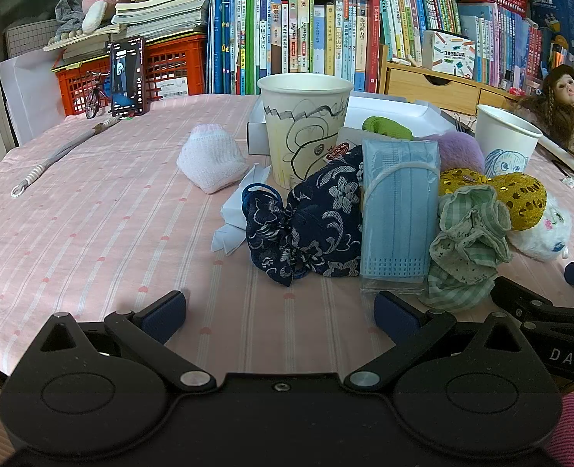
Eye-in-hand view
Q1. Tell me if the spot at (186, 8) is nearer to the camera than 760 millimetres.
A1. yes

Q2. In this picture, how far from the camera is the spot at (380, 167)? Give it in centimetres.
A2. roughly 13.3 centimetres

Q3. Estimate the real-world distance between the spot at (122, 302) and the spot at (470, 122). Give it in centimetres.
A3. roughly 63.5 centimetres

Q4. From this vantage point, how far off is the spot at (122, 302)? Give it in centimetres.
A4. roughly 14.8 centimetres

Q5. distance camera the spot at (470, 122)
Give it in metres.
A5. roughly 0.475 metres

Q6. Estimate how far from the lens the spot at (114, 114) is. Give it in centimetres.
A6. roughly 45.8 centimetres

